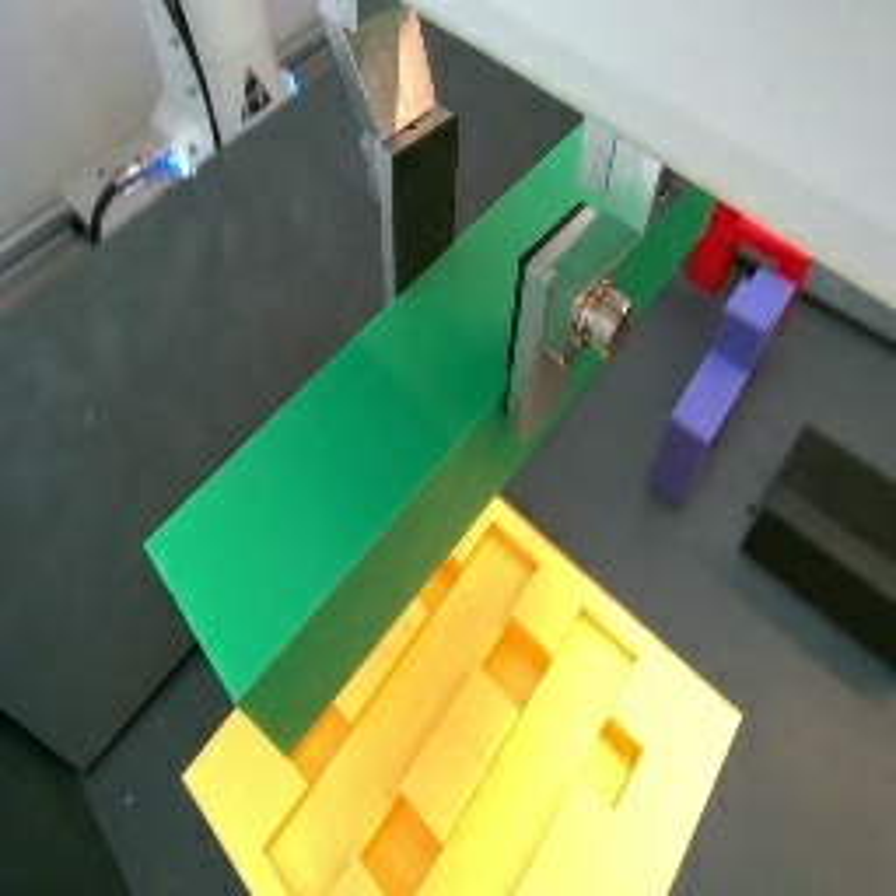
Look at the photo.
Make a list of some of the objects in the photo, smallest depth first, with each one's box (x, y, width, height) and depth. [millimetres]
1. yellow slotted board: [186, 500, 552, 396]; 324 mm
2. black block: [0, 77, 382, 693]; 376 mm
3. purple plastic block: [714, 270, 80, 101]; 389 mm
4. purple plastic block: [651, 354, 98, 150]; 396 mm
5. black block: [742, 427, 154, 238]; 411 mm
6. red plastic block: [690, 203, 122, 91]; 521 mm

